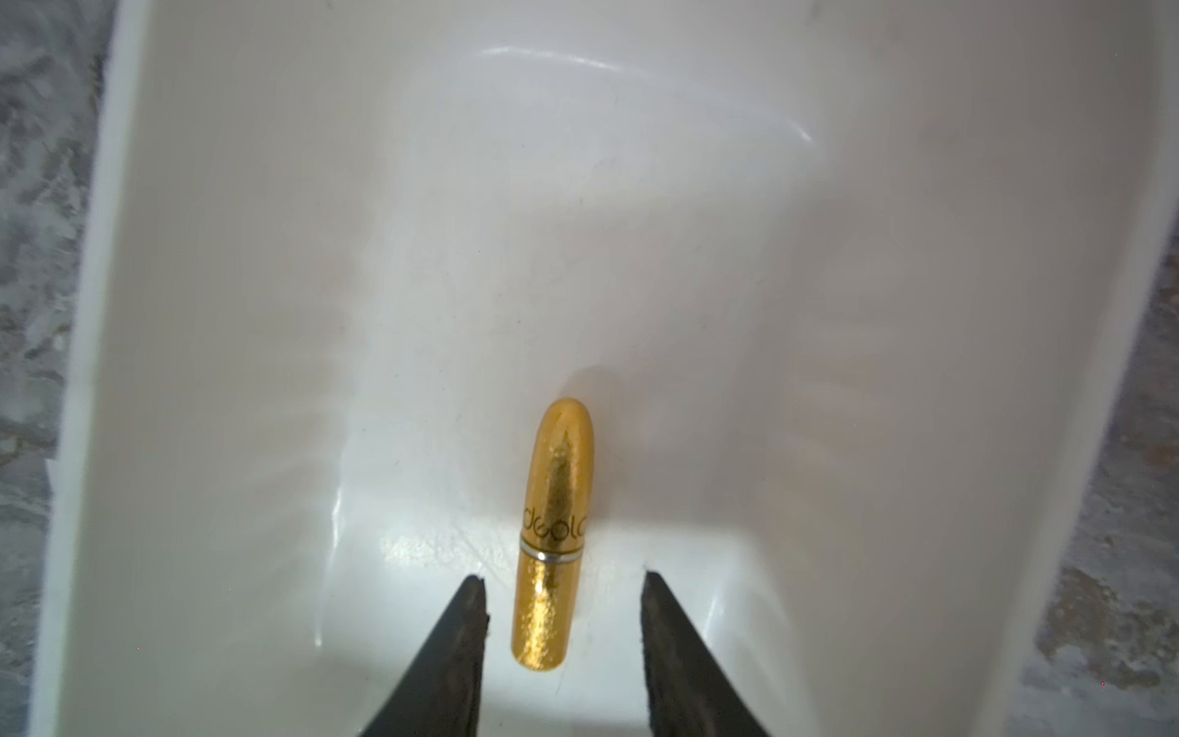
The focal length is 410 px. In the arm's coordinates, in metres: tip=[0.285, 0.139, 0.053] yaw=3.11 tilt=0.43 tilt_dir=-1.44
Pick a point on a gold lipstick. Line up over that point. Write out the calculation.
Gold lipstick: at (546, 572)
Going straight down, the gripper lands at: (577, 550)
Gap right in the picture ≈ -0.009 m
Gap up in the picture ≈ -0.005 m
Picture right, in the arm's axes = (cos(yaw), sin(yaw)) = (cos(3.11), sin(3.11)) = (-1.000, 0.032)
Picture up, in the arm's axes = (-sin(yaw), cos(yaw)) = (-0.032, -1.000)
Move = gap right × picture right + gap up × picture up = -0.009 × (-1.000, 0.032) + (-0.005) × (-0.032, -1.000) = (0.009, 0.005) m
New position = tip + move = (0.285, 0.139) + (0.009, 0.005) = (0.294, 0.144) m
Distance to move = √(0.009² + 0.005²) = 0.010 m
Lined up before moving (within 0.02 m)? 0.010 < 0.02, so yes
